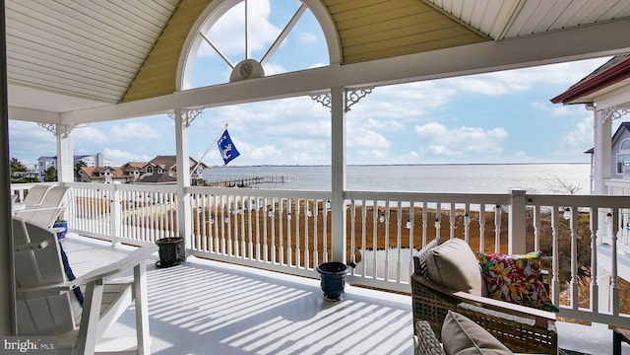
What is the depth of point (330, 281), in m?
2.818
